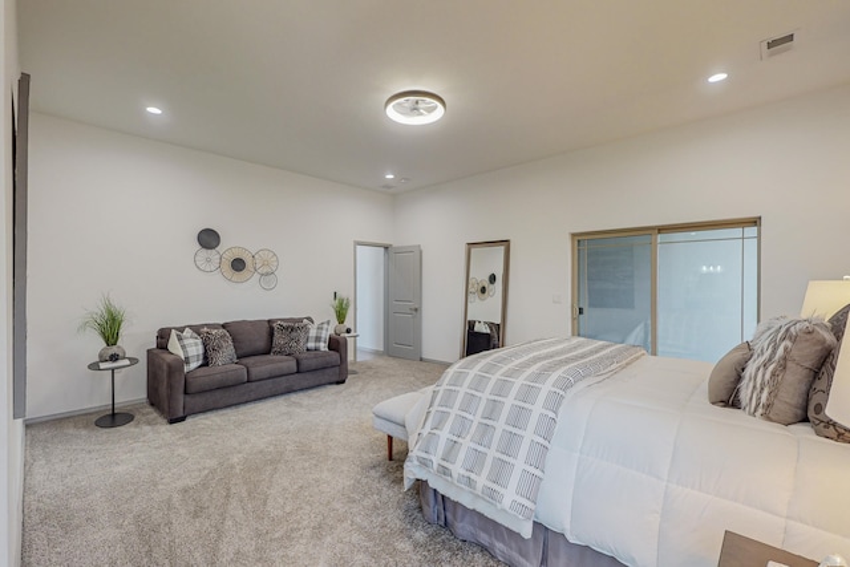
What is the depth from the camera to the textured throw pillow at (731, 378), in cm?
169.7
